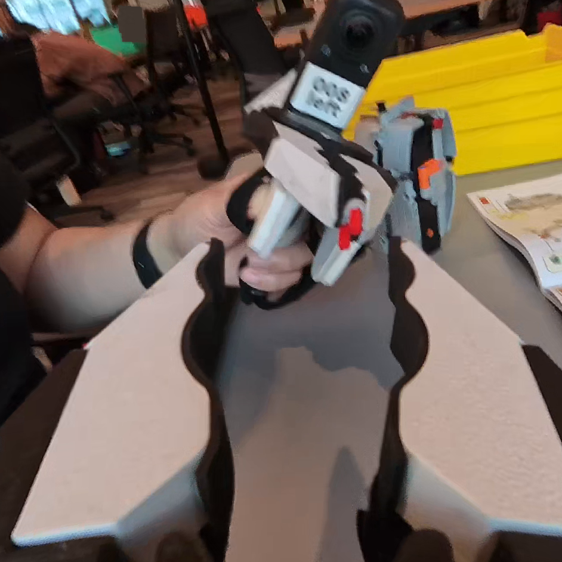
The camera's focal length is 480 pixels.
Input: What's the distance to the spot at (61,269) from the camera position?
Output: 42.1 centimeters
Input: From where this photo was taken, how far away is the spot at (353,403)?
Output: 28.5 centimeters
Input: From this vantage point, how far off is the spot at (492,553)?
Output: 6.1 centimeters
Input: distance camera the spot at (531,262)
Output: 33.3 centimeters
